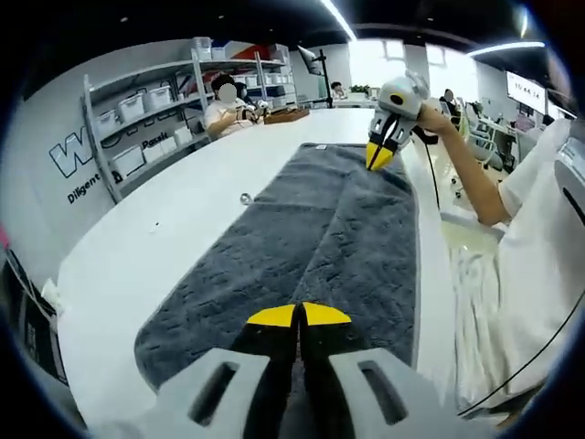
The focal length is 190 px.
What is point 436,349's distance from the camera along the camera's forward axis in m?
0.121

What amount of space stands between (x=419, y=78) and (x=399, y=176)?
224mm

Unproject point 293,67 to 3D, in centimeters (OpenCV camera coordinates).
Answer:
(-6.4, -417.3, 411.0)

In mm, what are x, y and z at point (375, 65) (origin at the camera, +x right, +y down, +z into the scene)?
(2159, -4194, 3690)

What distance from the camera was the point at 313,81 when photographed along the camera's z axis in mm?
4124

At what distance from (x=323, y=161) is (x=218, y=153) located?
1.899 ft

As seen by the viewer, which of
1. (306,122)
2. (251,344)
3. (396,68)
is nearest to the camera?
(251,344)

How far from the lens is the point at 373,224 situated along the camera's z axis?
10.95 inches

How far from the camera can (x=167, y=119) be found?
214.9cm

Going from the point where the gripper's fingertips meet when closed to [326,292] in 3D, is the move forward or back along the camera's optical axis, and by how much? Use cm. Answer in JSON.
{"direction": "forward", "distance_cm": 7.6}

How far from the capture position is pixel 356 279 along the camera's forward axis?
0.209 m

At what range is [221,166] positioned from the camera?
63.9 centimetres

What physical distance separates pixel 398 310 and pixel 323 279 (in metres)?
0.091

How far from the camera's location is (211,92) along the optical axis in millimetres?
2185

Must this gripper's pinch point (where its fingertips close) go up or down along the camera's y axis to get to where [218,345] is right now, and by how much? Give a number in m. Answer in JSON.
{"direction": "down", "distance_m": 0.083}

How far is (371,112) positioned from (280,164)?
1.221 m

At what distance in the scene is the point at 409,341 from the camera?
0.136 meters

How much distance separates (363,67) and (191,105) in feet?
14.755

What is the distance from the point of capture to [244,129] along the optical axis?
1362 mm

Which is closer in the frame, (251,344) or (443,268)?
(251,344)

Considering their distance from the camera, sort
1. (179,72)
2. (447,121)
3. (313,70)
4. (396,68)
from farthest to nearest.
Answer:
(396,68), (179,72), (313,70), (447,121)

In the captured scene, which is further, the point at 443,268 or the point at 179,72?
the point at 179,72

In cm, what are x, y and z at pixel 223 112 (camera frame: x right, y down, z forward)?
(-62.7, -92.2, 139.7)

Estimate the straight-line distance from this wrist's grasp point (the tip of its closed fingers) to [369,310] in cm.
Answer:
10.4

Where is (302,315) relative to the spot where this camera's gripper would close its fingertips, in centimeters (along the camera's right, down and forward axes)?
(0.6, 0.1, -2.9)

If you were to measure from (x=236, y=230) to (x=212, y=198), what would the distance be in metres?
0.175

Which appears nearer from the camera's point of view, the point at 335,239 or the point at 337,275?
the point at 337,275
